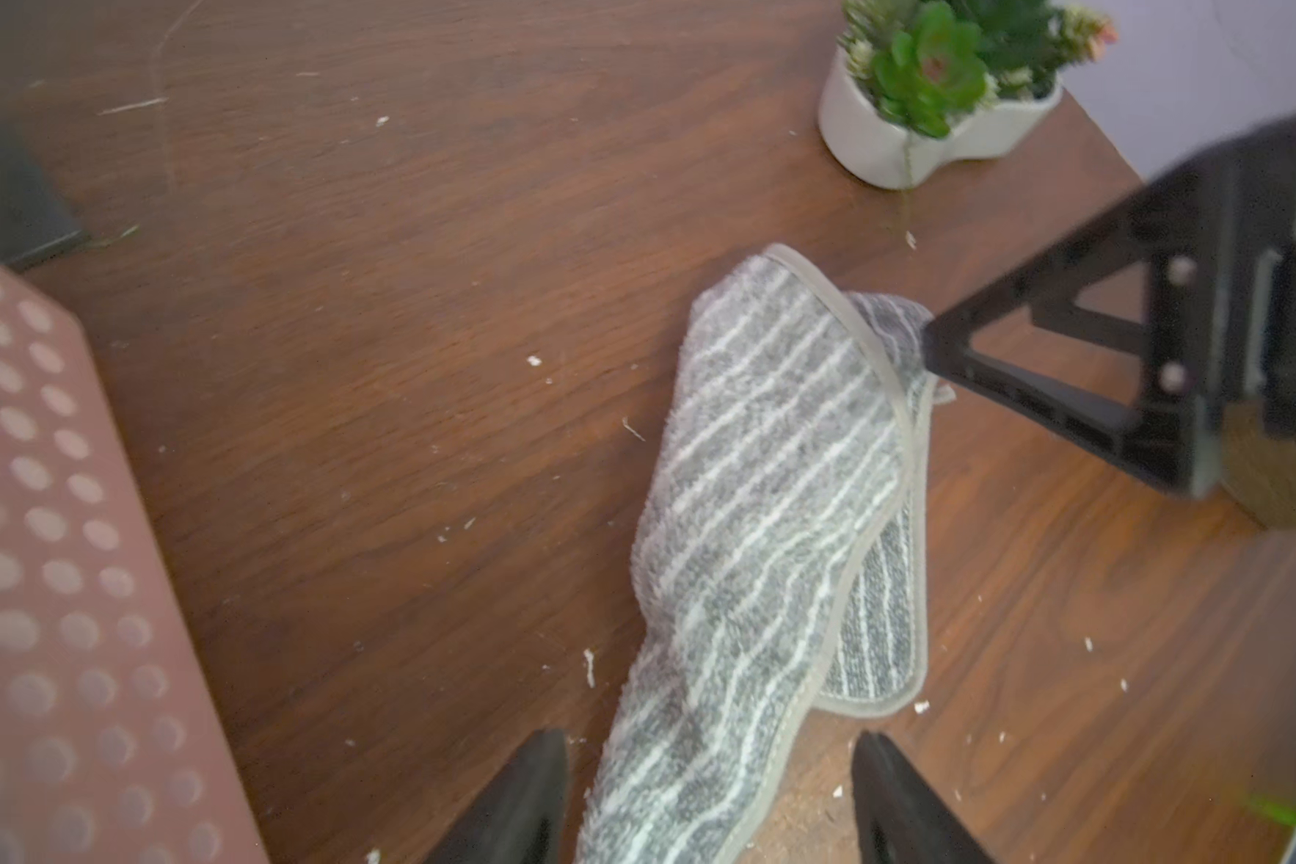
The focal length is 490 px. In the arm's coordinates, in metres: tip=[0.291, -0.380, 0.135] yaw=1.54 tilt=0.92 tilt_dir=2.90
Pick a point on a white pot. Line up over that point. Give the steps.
White pot: at (863, 140)
Going straight down, the gripper lands at: (640, 700)
Gap right in the picture ≈ 0.111 m
Gap up in the picture ≈ 0.269 m
Picture right, in the arm's axes = (cos(yaw), sin(yaw)) = (cos(1.54), sin(1.54)) = (0.031, 1.000)
Picture up, in the arm's axes = (-sin(yaw), cos(yaw)) = (-1.000, 0.031)
Move = gap right × picture right + gap up × picture up = 0.111 × (0.031, 1.000) + 0.269 × (-1.000, 0.031) = (-0.266, 0.119) m
Target = tip + move = (0.291, -0.380) + (-0.266, 0.119) = (0.025, -0.261) m
Distance to move = √((-0.266)² + 0.119²) = 0.291 m
Lined up already (within 0.02 m)? 0.291 ≥ 0.02, so no
